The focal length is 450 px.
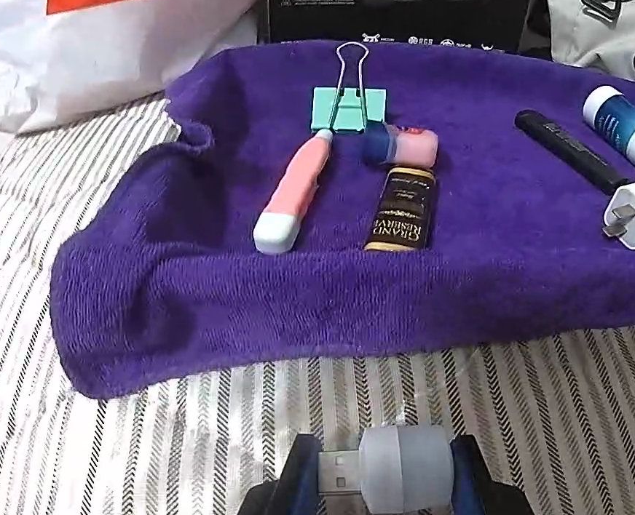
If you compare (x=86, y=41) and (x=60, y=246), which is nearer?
(x=60, y=246)

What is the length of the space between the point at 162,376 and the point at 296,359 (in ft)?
0.162

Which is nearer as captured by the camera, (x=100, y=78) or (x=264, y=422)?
(x=264, y=422)

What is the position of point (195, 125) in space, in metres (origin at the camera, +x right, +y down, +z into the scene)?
(-0.056, -0.061, 0.192)

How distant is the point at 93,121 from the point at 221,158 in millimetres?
161

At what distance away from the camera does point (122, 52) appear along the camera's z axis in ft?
0.869

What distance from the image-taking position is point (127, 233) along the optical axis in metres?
0.144

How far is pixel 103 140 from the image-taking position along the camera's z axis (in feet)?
0.919

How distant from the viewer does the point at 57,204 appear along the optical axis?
0.234 meters

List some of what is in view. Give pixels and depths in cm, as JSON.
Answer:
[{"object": "purple towel", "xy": [464, 294], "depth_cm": 13.7}]

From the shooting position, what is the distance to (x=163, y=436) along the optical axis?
13.6 centimetres

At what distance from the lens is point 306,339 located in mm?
149

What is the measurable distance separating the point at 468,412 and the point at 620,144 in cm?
22.0

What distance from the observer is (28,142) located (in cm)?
30.0

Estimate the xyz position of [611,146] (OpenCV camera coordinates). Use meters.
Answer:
(0.195, -0.085, 0.252)

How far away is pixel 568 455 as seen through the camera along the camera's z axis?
0.399ft

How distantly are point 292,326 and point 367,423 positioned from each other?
0.040 meters
